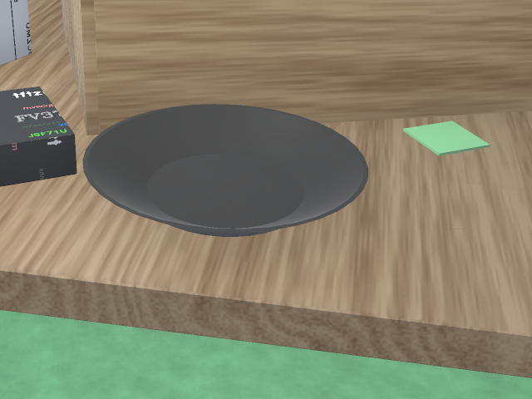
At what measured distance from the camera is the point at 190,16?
584 millimetres

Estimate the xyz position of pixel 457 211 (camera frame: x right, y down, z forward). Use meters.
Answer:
(0.122, 0.008, 0.542)

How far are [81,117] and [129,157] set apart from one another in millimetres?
101

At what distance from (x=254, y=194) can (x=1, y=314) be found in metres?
1.540

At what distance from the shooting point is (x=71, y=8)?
2.209 ft

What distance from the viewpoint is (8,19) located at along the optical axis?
0.713 meters

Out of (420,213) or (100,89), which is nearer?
(420,213)

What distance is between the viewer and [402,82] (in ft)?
2.147

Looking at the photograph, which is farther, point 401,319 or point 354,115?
point 354,115

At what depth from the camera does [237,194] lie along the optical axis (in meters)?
0.537

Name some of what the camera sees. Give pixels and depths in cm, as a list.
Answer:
- tile (445, 138): 63.6 cm

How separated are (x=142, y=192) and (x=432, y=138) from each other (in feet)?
0.757

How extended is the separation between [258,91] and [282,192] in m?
0.113

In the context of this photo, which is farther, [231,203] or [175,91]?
[175,91]

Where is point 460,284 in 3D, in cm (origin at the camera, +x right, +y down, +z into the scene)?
(10.7, 4.7, 46.8)

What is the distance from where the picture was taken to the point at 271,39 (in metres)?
0.608

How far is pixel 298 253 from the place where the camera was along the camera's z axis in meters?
0.487

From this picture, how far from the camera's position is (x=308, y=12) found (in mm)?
606
